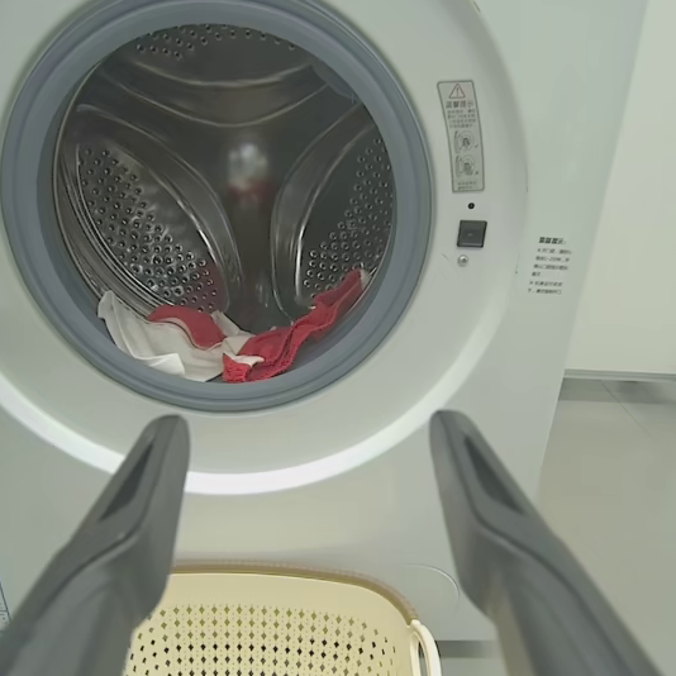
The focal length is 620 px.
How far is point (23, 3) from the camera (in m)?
0.409
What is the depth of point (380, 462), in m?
0.549
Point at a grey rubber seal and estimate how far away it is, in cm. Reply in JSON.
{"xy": [171, 0], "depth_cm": 41.1}
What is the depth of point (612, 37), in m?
0.407
